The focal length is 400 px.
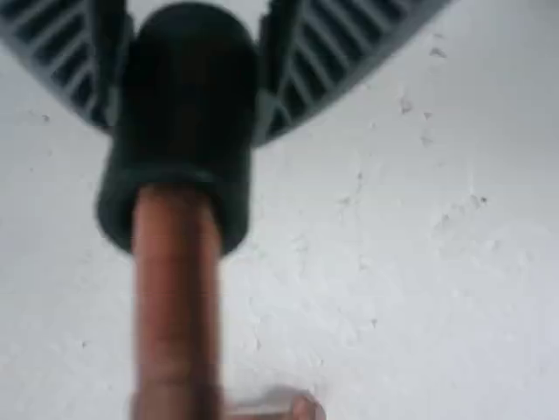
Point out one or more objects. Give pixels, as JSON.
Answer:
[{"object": "black sleeve", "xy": [179, 131]}]

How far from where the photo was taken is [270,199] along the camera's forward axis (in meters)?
0.270

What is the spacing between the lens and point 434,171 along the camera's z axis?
0.806ft
